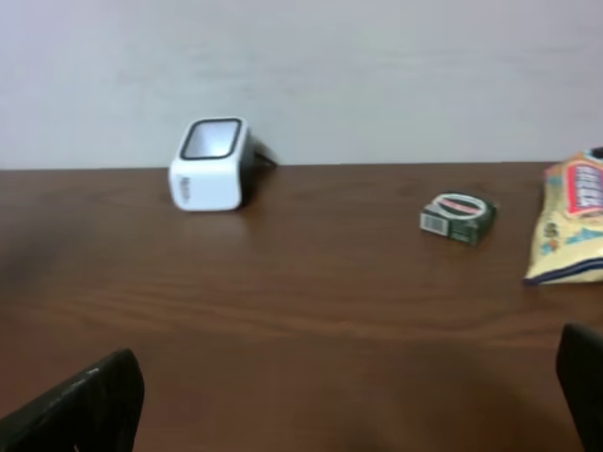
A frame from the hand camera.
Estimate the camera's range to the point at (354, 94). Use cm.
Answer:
56.8
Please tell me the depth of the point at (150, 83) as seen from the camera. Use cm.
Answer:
62.5
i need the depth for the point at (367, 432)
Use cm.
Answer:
25.5
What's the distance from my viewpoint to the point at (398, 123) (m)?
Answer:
0.576
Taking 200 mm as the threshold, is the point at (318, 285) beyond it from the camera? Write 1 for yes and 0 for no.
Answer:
1
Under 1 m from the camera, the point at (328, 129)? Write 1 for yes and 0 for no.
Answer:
1
